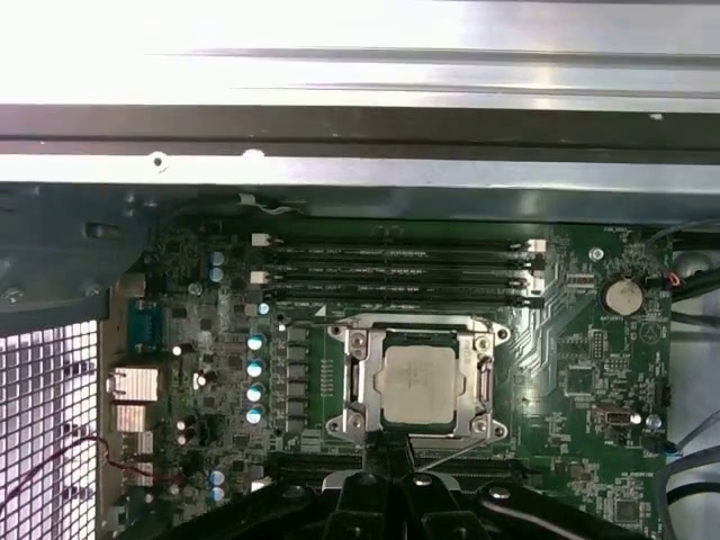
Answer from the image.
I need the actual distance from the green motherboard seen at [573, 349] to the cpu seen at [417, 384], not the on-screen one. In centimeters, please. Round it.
9 centimeters
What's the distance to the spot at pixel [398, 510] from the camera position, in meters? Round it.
0.11 meters
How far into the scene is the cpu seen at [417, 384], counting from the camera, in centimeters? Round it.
25 centimeters
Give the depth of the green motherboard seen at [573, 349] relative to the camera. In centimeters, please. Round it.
25 centimeters
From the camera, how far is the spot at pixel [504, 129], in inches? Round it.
4 inches
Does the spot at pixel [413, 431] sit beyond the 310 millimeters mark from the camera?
No
